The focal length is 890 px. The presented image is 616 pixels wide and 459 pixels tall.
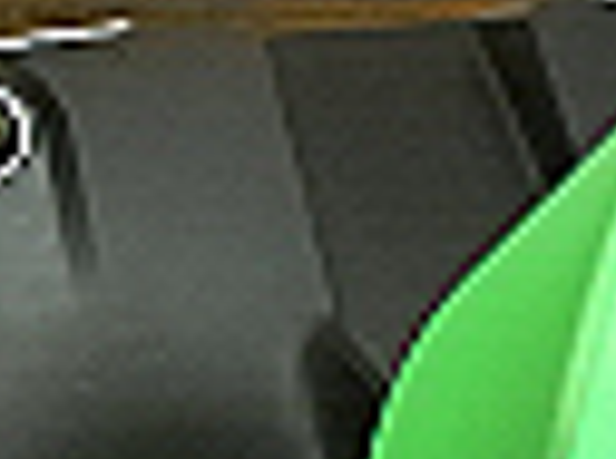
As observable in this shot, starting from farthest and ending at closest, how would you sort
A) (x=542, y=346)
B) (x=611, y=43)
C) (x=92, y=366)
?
1. (x=611, y=43)
2. (x=92, y=366)
3. (x=542, y=346)

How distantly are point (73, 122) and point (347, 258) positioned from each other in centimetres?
18.3

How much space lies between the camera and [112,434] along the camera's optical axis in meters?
0.431

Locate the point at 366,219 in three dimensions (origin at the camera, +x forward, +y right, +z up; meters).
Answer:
(0.557, 0.036, 0.006)

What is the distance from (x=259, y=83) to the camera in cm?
52.0

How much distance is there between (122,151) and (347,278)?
155 mm

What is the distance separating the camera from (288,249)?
0.492 m

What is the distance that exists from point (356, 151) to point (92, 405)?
240 millimetres

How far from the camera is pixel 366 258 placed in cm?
54.7

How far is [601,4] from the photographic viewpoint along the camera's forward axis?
0.632 m

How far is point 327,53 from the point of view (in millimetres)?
592

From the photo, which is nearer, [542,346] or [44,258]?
[542,346]

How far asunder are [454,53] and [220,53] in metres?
0.191

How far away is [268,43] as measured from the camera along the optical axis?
22.85 inches

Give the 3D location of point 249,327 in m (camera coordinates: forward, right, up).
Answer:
(0.469, -0.032, -0.052)

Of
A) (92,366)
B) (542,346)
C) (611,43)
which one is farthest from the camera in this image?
(611,43)

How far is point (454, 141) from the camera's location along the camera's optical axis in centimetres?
60.2

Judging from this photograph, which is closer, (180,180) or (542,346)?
(542,346)

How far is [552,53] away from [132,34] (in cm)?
28.2

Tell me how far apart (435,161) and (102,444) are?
0.287 meters

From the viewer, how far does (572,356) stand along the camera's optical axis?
0.443ft

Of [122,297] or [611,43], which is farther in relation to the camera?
[611,43]

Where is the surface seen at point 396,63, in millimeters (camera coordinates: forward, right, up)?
(609, 59, 113)
